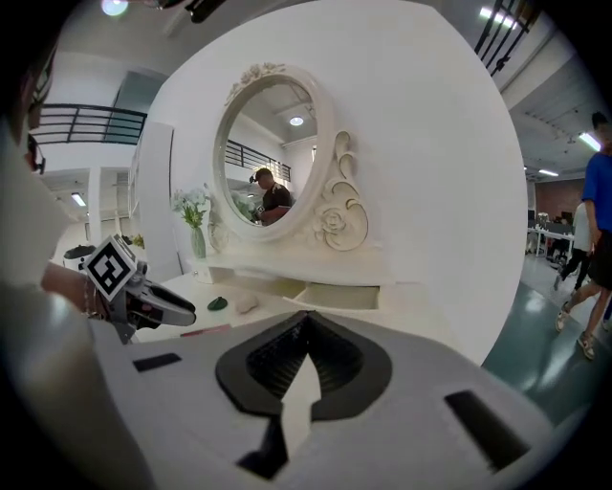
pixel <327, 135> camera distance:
31.9 cm
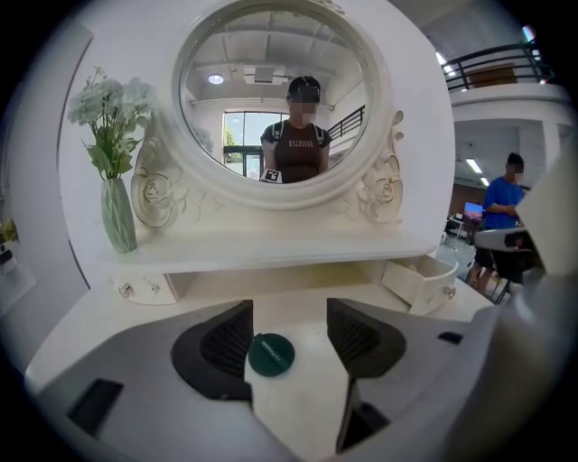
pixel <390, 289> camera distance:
22.6 cm
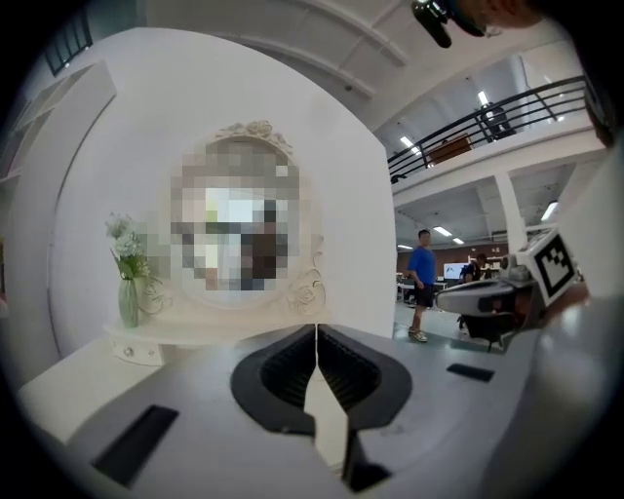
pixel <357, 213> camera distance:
73.0 cm
